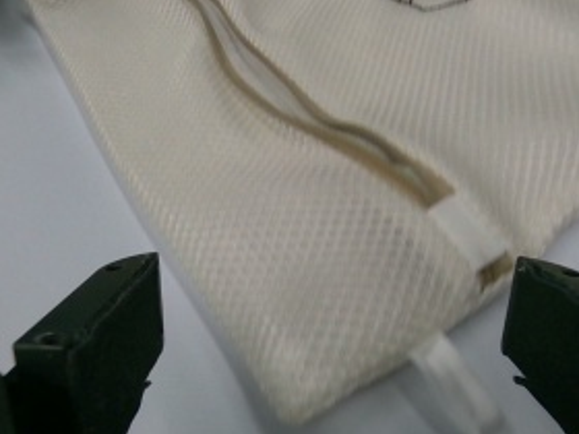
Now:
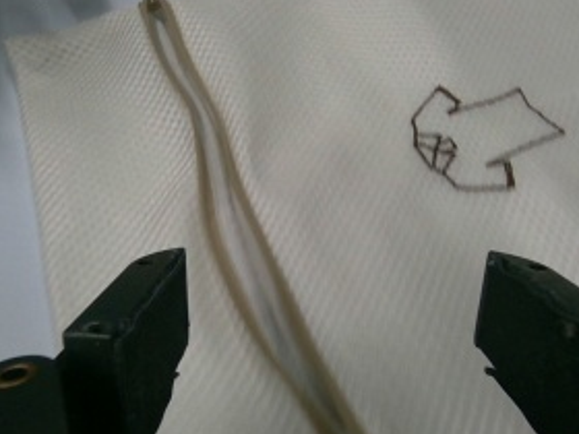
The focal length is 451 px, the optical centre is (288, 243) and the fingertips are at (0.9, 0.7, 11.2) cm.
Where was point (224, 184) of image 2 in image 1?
[229, 39]
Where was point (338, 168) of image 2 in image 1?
[321, 15]
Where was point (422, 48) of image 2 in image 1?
out of view
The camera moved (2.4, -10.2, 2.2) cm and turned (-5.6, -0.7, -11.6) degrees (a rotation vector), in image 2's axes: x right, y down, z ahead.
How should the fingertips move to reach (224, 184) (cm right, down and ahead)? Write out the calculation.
Match in image 1: (229, 39)
Lens distortion: small
With the camera's turn undone = (229, 39) rotated by (5.6, 0.7, 11.6) degrees = (281, -24)
Parallax in y = -24 - 184 = -208 px
Pixels from centre = -24 - 243 = -267 px
Depth = (focal length * move down - pixels from centre * move ahead) / parallax = (451 * (-10.2) - (-267) * 2.2) / (-208) = (-4600.2 - (-587.4)) / (-208) = -4012.8 / (-208) = 19.3 cm
Right of the camera = (x - centre x) * depth / focal length = (224 - 288) * 19.3 / 451 = -2.7 cm
Down from the camera = (y - centre y) * depth / focal length = (184 - 243) * 19.3 / 451 = -2.5 cm
Offset = (right, down, depth) - fingertips = (-2.7, -2.5, 19.3) - (0.9, 0.7, 11.2) = (-3.6, -3.2, 8.1) cm
Would the fingertips close on that exact spot? no
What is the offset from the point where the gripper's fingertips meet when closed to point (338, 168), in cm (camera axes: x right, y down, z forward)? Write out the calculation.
Match in image 1: (321, 15)
Lens distortion: small
With the camera's turn undone = (321, 15) rotated by (5.6, 0.7, 11.6) degrees = (381, -31)
Parallax in y = -31 - 168 = -199 px
Pixels from centre = -31 - 243 = -274 px
Depth = (focal length * move down - pixels from centre * move ahead) / parallax = (451 * (-10.2) - (-274) * 2.2) / (-199) = (-4600.2 - (-602.8)) / (-199) = -3997.4 / (-199) = 20.1 cm
Right of the camera = (x - centre x) * depth / focal length = (338 - 288) * 20.1 / 451 = 2.2 cm
Down from the camera = (y - centre y) * depth / focal length = (168 - 243) * 20.1 / 451 = -3.3 cm
Offset = (right, down, depth) - fingertips = (2.2, -3.3, 20.1) - (0.9, 0.7, 11.2) = (1.3, -4.0, 8.9) cm
Would the fingertips close on that exact spot? no
